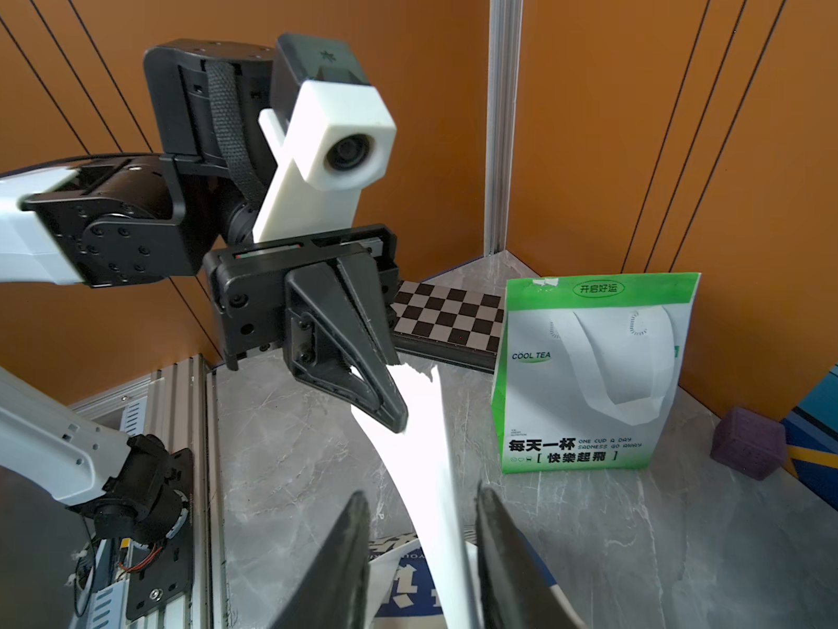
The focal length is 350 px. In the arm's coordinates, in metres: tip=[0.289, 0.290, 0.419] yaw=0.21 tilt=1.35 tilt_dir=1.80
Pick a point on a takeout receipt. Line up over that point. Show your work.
Takeout receipt: pixel (421, 453)
Where the gripper would land: (434, 554)
Gap right in the image ≈ -0.004 m
Gap up in the image ≈ 0.028 m
Image right, in the arm's axes = (cos(yaw), sin(yaw)) = (cos(0.21), sin(0.21)) = (0.978, 0.208)
Image up, in the arm's axes = (-sin(yaw), cos(yaw)) = (-0.208, 0.978)
Move = gap right × image right + gap up × image up = -0.004 × (0.978, 0.208) + 0.028 × (-0.208, 0.978) = (-0.010, 0.027) m
New position = tip + move = (0.289, 0.290) + (-0.010, 0.027) = (0.279, 0.317) m
Distance to move = √((-0.010)² + 0.027²) = 0.029 m
Lined up before the move (within 0.02 m)? 0.029 ≥ 0.02, so no
